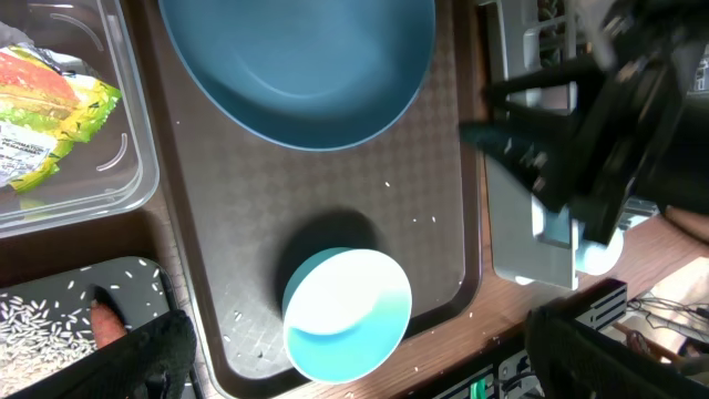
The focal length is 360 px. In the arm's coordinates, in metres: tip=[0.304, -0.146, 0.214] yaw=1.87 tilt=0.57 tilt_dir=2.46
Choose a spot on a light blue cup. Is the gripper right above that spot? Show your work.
Light blue cup: pixel (338, 353)
Spot straight below the gripper: (225, 204)
Error right in the picture ≈ 0.091 m
Error up in the picture ≈ -0.143 m
Picture right, in the arm's axes = (cos(yaw), sin(yaw)) = (cos(1.87), sin(1.87)) = (-0.295, 0.956)
Picture up, in the arm's axes = (-sin(yaw), cos(yaw)) = (-0.956, -0.295)
Move = error right * picture right + error up * picture up = 0.091 * (-0.295, 0.956) + (-0.143) * (-0.956, -0.295) = (0.110, 0.129) m
Goal = tip + move = (0.304, -0.146) + (0.110, 0.129) = (0.414, -0.017) m
Length of the move = sqrt(0.110^2 + 0.129^2) = 0.170 m
Lined up (within 0.02 m)? 0.170 >= 0.02, so no
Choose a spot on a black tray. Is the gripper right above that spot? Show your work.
Black tray: pixel (261, 198)
Spot straight below the gripper: (225, 204)
Error right in the picture ≈ 0.029 m
Error up in the picture ≈ 0.003 m
Picture right, in the arm's axes = (cos(yaw), sin(yaw)) = (cos(1.87), sin(1.87)) = (-0.295, 0.956)
Picture up, in the arm's axes = (-sin(yaw), cos(yaw)) = (-0.956, -0.295)
Move = error right * picture right + error up * picture up = 0.029 * (-0.295, 0.956) + 0.003 * (-0.956, -0.295) = (-0.011, 0.027) m
Goal = tip + move = (0.304, -0.146) + (-0.011, 0.027) = (0.293, -0.119) m
Length of the move = sqrt((-0.011)^2 + 0.027^2) = 0.029 m
Lined up (within 0.02 m)? 0.029 >= 0.02, so no
